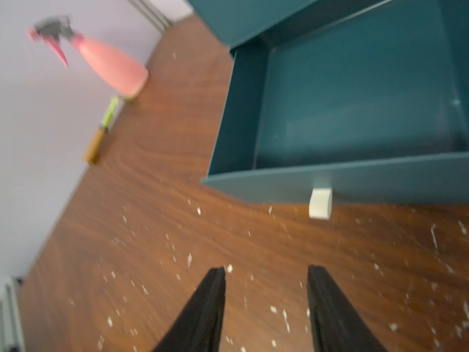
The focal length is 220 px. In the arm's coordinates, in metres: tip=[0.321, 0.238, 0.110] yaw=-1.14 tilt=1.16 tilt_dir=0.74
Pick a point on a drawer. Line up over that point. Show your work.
Drawer: at (369, 107)
Going straight down, the gripper lands at: (328, 296)
Gap right in the picture ≈ 0.062 m
Gap up in the picture ≈ 0.126 m
Picture right, in the arm's axes = (cos(yaw), sin(yaw)) = (cos(-1.14), sin(-1.14)) = (0.418, -0.909)
Picture up, in the arm's axes = (-sin(yaw), cos(yaw)) = (0.909, 0.418)
Move = gap right × picture right + gap up × picture up = 0.062 × (0.418, -0.909) + 0.126 × (0.909, 0.418) = (0.140, -0.004) m
New position = tip + move = (0.321, 0.238) + (0.140, -0.004) = (0.461, 0.234) m
Length of the move = √(0.140² + (-0.004)²) = 0.140 m
Lined up before the move (within 0.02 m)? 0.140 ≥ 0.02, so no
